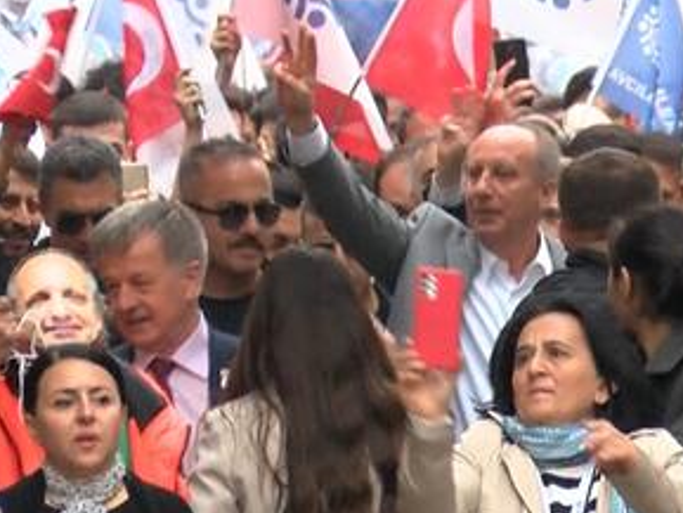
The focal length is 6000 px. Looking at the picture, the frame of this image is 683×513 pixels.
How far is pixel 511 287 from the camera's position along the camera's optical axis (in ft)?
48.8

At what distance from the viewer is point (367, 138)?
1867cm

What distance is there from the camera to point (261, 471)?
39.0ft

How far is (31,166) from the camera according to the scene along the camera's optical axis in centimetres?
1595

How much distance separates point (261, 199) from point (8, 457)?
2869 millimetres

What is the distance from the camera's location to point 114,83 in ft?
79.9

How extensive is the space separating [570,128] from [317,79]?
9.29 ft

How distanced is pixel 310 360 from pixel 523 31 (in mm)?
12650

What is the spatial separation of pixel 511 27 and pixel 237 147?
9540 millimetres

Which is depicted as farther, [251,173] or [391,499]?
[251,173]

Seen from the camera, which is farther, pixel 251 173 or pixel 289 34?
pixel 289 34

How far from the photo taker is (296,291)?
39.3 feet

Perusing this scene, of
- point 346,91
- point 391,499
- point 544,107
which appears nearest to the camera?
point 391,499

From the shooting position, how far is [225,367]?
13.4 metres

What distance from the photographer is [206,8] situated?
79.6ft

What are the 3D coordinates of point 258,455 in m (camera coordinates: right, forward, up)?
(-0.16, 11.88, -0.39)

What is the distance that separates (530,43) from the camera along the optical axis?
2621 cm

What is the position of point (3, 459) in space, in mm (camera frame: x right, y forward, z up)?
(-669, 11915, -402)

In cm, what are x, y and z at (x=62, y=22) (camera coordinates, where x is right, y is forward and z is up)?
(-85, 1826, 71)

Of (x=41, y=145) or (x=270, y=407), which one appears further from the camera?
(x=41, y=145)

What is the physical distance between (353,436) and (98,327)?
0.79 meters

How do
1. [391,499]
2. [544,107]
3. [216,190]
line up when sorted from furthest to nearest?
[544,107]
[216,190]
[391,499]

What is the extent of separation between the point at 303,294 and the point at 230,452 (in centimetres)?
35
